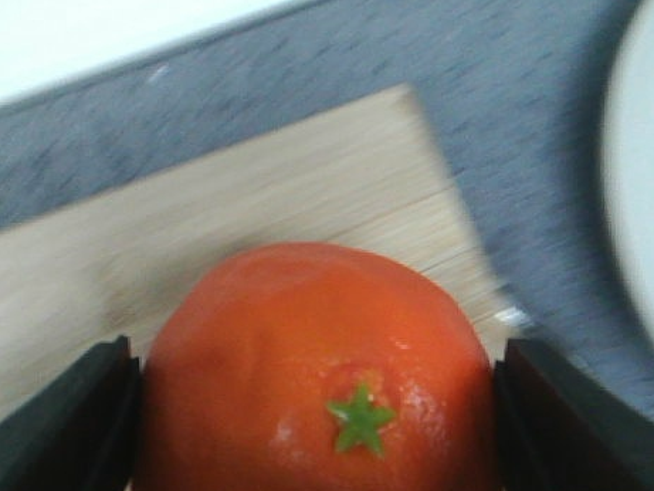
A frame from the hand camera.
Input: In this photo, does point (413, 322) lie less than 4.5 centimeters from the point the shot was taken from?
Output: No.
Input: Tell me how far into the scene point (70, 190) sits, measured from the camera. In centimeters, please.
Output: 20.0 centimeters.
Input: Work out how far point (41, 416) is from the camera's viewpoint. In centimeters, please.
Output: 8.9 centimeters.
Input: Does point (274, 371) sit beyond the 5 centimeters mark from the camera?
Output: Yes.
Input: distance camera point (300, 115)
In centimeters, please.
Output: 21.8 centimeters.
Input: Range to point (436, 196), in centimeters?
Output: 20.3 centimeters.
